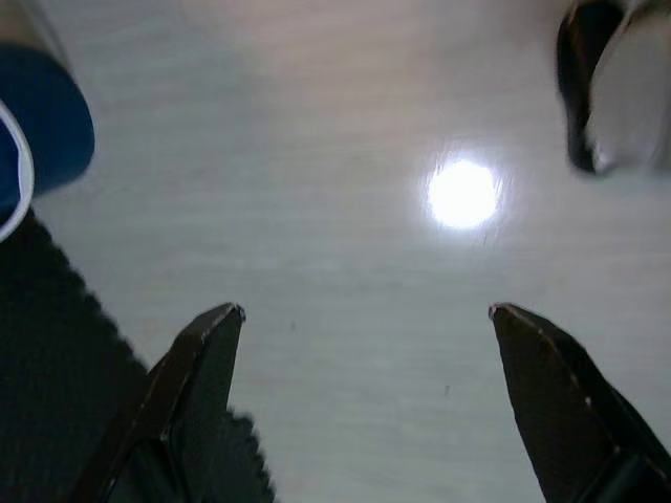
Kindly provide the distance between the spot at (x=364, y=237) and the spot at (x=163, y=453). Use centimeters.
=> 59.2
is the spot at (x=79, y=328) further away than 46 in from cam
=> nope
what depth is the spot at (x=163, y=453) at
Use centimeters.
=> 6.6
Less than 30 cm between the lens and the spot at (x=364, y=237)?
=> nope
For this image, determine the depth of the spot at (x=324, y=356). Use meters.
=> 0.811
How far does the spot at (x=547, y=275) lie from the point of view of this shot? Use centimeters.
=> 60.4
